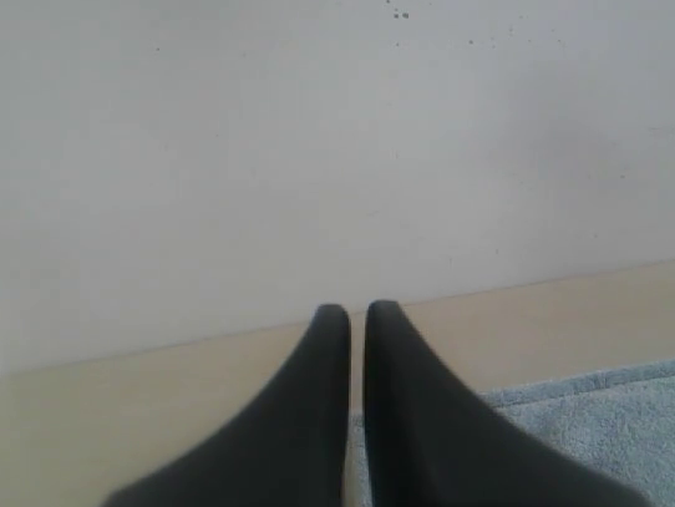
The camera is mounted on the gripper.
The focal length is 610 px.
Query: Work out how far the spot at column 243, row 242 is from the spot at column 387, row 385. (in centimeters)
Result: 62.1
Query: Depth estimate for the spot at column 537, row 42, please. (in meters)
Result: 0.605
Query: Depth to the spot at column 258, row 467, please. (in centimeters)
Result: 6.4
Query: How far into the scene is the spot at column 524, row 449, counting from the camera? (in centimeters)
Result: 6.9
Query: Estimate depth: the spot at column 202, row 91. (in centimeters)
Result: 63.3
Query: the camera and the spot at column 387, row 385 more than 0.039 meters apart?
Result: Yes.
